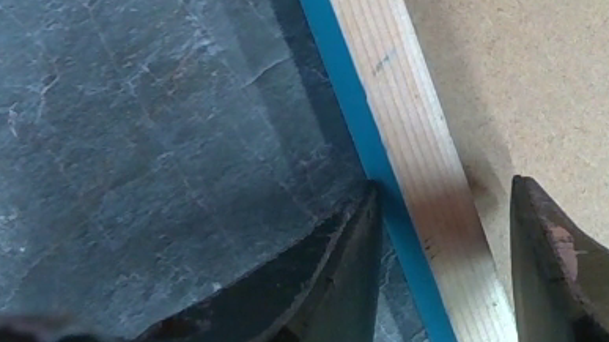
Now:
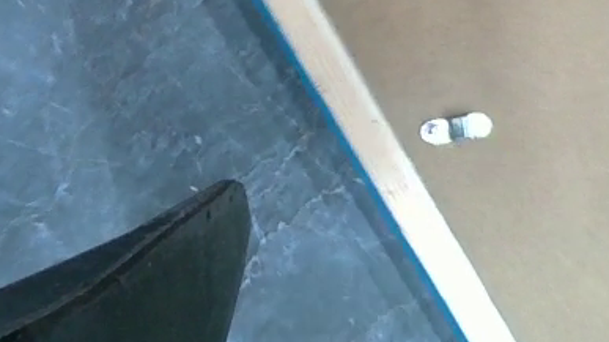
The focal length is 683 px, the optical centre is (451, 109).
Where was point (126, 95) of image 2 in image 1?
[115, 215]
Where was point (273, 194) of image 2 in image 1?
out of view
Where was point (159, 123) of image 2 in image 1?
[159, 263]
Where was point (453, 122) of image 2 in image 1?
hidden
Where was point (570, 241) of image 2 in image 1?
out of view
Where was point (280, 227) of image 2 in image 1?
out of view
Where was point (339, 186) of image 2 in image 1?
out of view
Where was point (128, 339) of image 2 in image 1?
on the gripper
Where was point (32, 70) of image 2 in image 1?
out of view
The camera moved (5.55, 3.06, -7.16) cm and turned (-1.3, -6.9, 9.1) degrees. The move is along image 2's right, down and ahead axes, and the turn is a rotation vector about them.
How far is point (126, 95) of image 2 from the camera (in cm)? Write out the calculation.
Same point in image 1: (115, 215)
Lens distortion: small
With the camera's turn undone = (115, 215) rotated by (1.3, 6.9, -9.1) degrees = (231, 237)
Disparity in y = 237 - 95 = 142 px
Pixels from centre = 237 - 109 = 128 px
Depth = (focal length × move down - pixels from centre × move ahead) / disparity = (683 × 3.06 - 128 × (-7.16)) / 142 = (2089.98 - (-916.48)) / 142 = 3006.46 / 142 = 21.2 cm
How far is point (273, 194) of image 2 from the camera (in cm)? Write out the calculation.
Same point in image 1: out of view, so can't triangulate
Depth ≈ 22.6 cm
